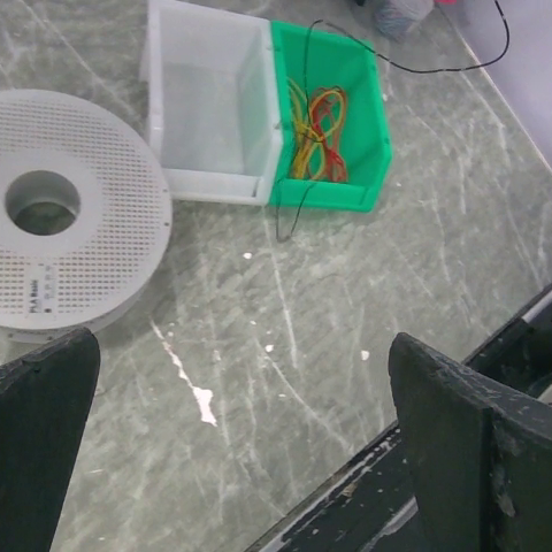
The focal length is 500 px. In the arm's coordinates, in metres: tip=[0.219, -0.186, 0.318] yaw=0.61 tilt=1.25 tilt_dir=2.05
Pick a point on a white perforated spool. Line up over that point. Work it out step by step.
White perforated spool: pixel (31, 286)
Where the gripper would land: (123, 410)
Error right in the image ~ -0.081 m
Error up in the image ~ 0.079 m
Image right, in the arm's axes = (cos(yaw), sin(yaw)) = (cos(0.61), sin(0.61)) = (0.820, 0.573)
Image up, in the arm's axes = (-sin(yaw), cos(yaw)) = (-0.573, 0.820)
Move = error right * image right + error up * image up = -0.081 * (0.820, 0.573) + 0.079 * (-0.573, 0.820) = (-0.112, 0.018) m
Goal = tip + move = (0.219, -0.186) + (-0.112, 0.018) = (0.107, -0.168) m
Length of the move = sqrt((-0.112)**2 + 0.018**2) = 0.113 m
Lined up already (within 0.02 m)? 0.113 >= 0.02, so no
